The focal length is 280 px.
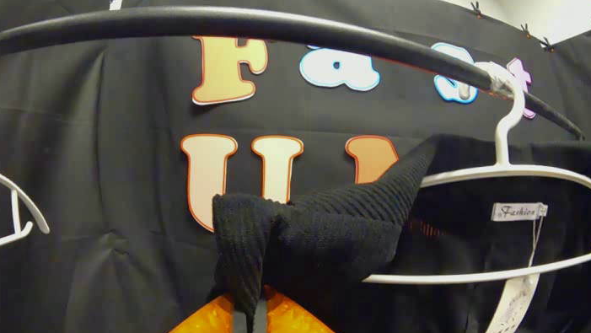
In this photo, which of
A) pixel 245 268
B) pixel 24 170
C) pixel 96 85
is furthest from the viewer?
pixel 96 85

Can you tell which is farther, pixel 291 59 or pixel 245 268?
pixel 291 59

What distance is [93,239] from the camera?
0.599 m

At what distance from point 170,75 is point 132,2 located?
1.570ft

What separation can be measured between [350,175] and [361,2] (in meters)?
0.680

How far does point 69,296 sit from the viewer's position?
463 mm

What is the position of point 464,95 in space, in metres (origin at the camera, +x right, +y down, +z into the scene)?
(0.561, -0.251, 0.724)

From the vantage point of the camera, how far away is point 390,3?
0.767m

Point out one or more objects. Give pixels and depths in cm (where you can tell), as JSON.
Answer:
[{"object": "sweater", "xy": [317, 236], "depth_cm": 13.0}, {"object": "rail", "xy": [216, 24]}, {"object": "hanger", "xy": [502, 149]}]

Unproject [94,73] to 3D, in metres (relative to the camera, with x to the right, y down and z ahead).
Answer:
(-0.639, -0.352, 0.651)

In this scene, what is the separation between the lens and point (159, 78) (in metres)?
0.746

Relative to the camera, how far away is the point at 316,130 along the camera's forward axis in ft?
2.316

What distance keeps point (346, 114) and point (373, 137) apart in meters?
0.100

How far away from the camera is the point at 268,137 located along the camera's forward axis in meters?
0.702

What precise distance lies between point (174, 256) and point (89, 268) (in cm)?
27.8

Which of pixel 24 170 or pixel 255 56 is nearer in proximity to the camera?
pixel 24 170

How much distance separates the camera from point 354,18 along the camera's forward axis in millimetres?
756

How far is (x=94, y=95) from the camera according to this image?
660 mm
